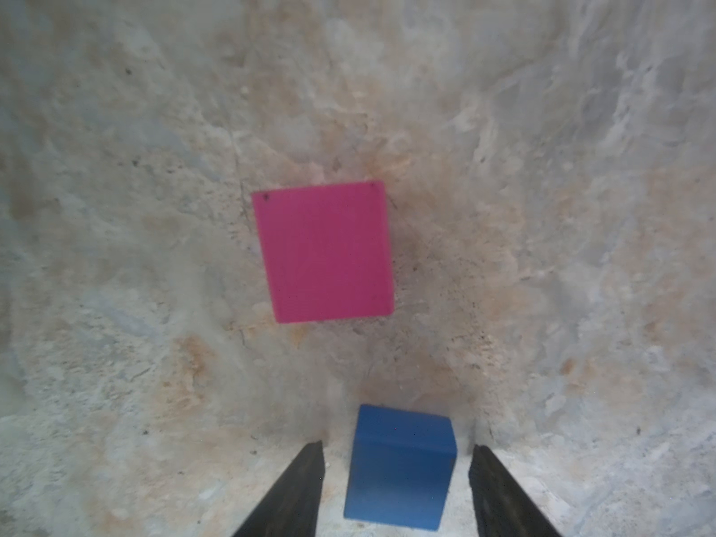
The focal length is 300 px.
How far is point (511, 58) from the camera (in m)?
0.072
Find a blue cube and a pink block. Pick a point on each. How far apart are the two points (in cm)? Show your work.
Blue cube: pixel (405, 448), depth ~ 8.5 cm
Pink block: pixel (330, 270), depth ~ 7.0 cm
Difference in the image plane ~ 4.9 cm
Depth difference = 8.5 - 7.0 = 1.5 cm
Straight-line distance = sqrt(difference in the image plane**2 + depth difference**2) = sqrt(4.9**2 + 1.5**2) = 5.1 cm
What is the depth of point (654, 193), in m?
0.080
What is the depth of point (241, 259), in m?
0.086
